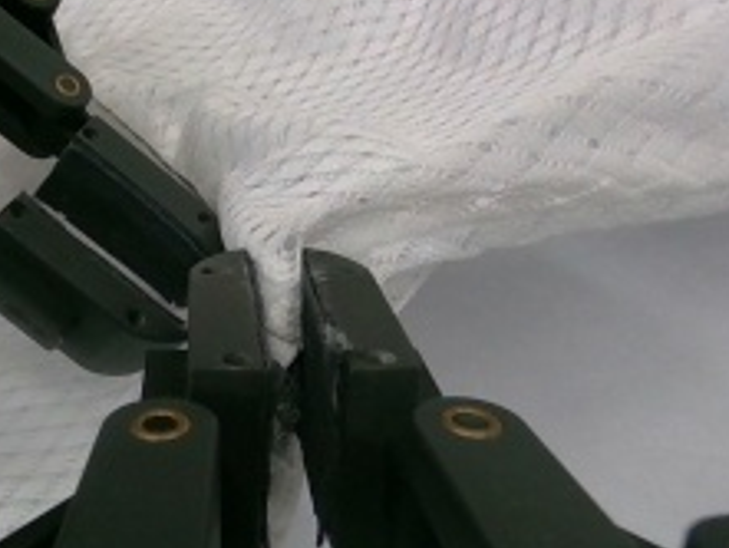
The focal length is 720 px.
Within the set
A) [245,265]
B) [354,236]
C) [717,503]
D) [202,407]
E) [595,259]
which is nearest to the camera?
[202,407]

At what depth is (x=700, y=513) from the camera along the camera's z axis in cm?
15.8

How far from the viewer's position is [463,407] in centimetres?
7.5

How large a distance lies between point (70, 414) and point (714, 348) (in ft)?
0.474

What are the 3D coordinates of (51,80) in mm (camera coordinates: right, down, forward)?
(-61, -38, 133)

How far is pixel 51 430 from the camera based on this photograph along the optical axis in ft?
0.513

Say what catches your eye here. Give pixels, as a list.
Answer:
- white mesh bag (559, 77)

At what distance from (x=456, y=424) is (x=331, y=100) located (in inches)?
4.55

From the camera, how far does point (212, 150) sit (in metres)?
0.146

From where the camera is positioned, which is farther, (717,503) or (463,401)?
(717,503)

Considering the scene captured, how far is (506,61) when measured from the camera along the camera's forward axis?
0.584 feet

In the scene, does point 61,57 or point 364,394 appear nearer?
point 364,394

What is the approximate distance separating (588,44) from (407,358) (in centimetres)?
12.4

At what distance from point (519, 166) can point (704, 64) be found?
0.146 ft

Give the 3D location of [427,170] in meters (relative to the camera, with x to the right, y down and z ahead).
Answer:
(0.010, -0.017, 0.125)

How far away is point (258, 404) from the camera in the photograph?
0.075 metres

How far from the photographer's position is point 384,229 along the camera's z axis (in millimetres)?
126

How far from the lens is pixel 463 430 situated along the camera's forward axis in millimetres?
71
